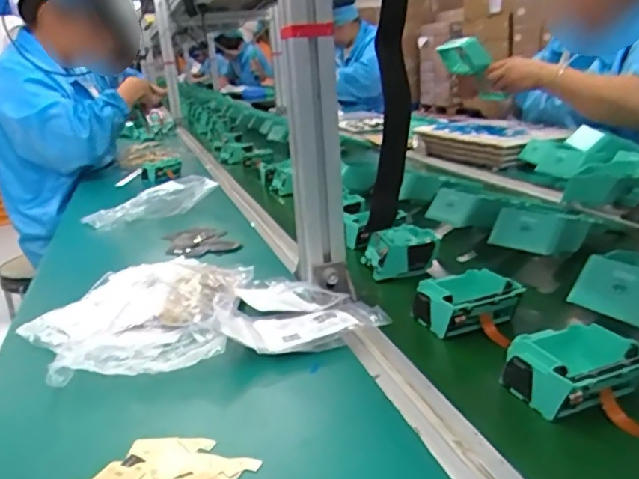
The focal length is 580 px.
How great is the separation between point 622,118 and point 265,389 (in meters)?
0.93

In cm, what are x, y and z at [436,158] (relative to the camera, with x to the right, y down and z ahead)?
(25.5, -17.7, 127.2)

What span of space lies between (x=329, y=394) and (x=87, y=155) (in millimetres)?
1122

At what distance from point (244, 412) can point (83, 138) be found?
3.592 ft

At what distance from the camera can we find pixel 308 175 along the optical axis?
56.1 centimetres

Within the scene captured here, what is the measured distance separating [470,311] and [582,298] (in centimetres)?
9.8

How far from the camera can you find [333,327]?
49.4 centimetres

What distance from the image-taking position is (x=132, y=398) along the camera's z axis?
1.431ft

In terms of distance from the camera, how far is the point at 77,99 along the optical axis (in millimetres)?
1390

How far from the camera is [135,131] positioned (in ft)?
6.68

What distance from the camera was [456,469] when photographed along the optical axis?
34.9cm

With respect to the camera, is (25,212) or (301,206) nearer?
(301,206)

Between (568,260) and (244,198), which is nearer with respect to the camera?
(568,260)

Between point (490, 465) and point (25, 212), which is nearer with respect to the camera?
point (490, 465)

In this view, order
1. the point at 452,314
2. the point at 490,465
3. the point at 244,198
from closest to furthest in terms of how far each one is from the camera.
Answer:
the point at 490,465, the point at 452,314, the point at 244,198

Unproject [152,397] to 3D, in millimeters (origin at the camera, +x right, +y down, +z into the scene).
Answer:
(-127, 120, 436)

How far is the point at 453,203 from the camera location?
2.508 ft

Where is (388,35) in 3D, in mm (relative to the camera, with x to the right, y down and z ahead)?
(48, -140, 402)

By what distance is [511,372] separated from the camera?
1.370ft

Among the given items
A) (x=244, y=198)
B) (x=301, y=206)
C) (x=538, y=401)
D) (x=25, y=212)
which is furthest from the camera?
(x=25, y=212)

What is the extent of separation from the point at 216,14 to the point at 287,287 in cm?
206.7

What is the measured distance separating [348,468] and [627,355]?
207 millimetres

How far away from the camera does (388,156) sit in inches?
15.97
